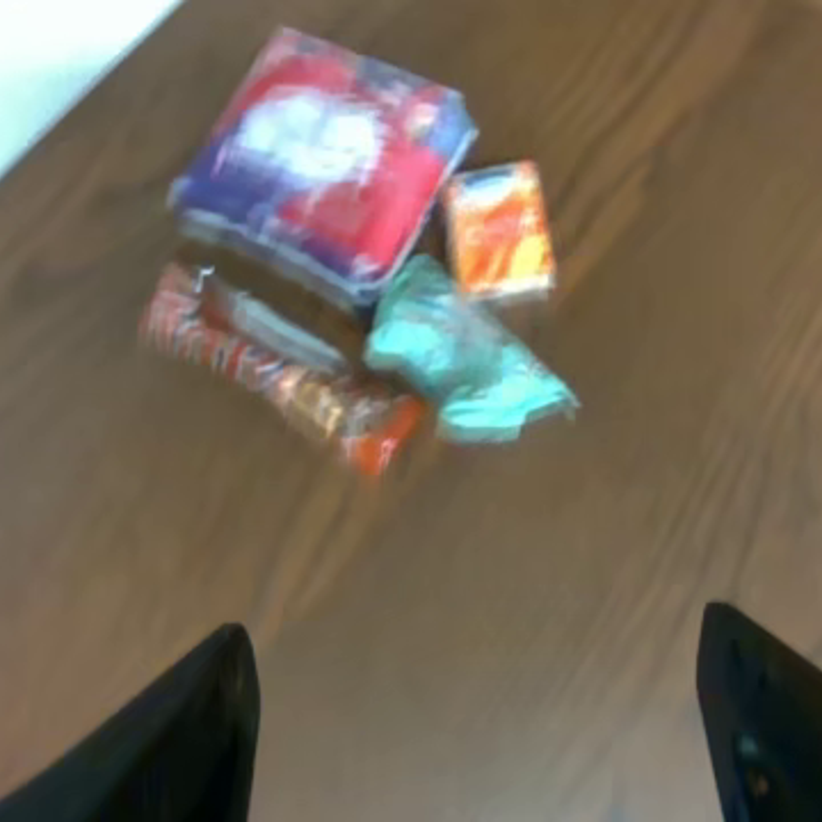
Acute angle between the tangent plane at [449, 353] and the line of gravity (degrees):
80°
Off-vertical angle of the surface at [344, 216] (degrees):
83°
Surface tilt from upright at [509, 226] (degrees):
83°
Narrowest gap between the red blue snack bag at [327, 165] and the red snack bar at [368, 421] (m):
0.024 m
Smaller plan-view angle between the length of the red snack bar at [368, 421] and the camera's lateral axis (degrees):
31°
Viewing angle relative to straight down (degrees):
18°
